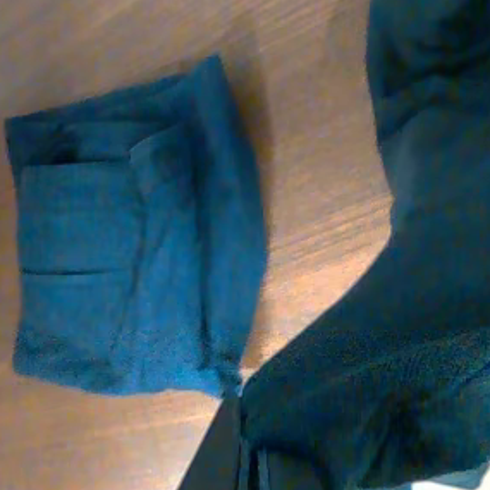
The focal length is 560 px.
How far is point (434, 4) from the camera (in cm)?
35.0
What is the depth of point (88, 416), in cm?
56.7
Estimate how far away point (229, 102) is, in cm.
43.4
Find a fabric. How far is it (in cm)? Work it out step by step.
Position in the image: (143, 238)
Opposite edges: (132, 88), (143, 390)
Span in the image = √((143 - 132)² + (390 - 88)²) = 302 px
Actual span ≈ 26.1 cm
Distance = focal length · actual span / span in the image = 560 · 26.1 / 302 = 48.4 cm
